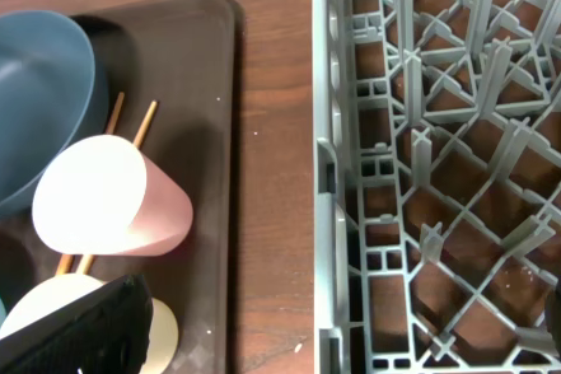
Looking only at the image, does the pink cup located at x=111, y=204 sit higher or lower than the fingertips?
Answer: higher
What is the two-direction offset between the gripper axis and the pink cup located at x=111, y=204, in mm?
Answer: left 143, then down 60
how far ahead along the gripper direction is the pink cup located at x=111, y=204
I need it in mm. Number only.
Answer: 143
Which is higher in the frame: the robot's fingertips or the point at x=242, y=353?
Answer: the robot's fingertips
